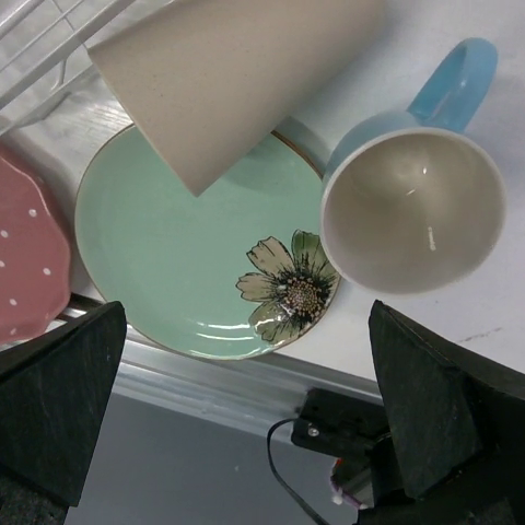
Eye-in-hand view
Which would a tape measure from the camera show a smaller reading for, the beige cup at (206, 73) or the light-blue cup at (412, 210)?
The beige cup.
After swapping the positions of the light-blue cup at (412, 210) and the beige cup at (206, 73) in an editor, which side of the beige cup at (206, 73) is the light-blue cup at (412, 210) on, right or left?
Left.
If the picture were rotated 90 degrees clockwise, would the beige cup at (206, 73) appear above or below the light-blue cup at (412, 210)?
Above.
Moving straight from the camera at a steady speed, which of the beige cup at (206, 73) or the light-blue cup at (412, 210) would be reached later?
The light-blue cup.
